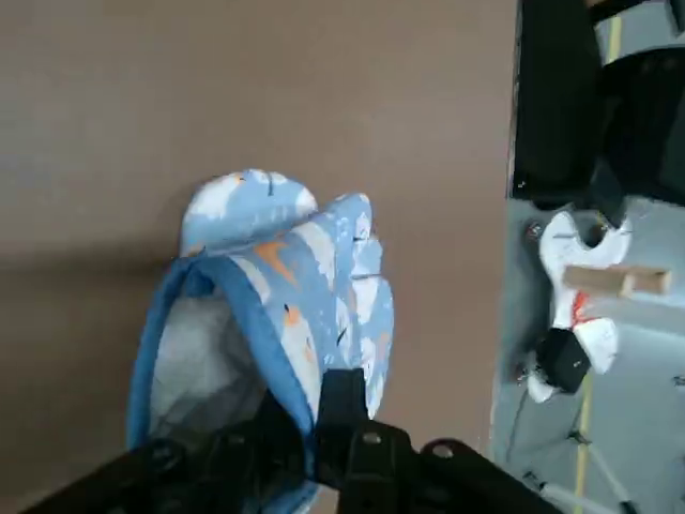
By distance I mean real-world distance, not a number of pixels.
Measure the straight-line distance from the point at (x=578, y=353) to the point at (x=547, y=312). A rough figure will do.

Roughly 0.3m

Check whether the distance from the camera to the point at (x=490, y=432) is below 0.3m.

No

I'd like the distance from the camera to the point at (x=610, y=427). A rough figure will do.

Roughly 2.5m

whether the point at (x=578, y=353) is farther from the viewer than the point at (x=597, y=49)

Yes

From where the camera is, is the point at (x=653, y=251) the more distant one compared to the point at (x=547, y=312)?

Yes

Is the point at (x=502, y=231) at less than 0.8m from the camera?

Yes

Measure how far the point at (x=597, y=49) and the point at (x=653, y=251) are from each other. A rough figure will do.

Roughly 1.8m

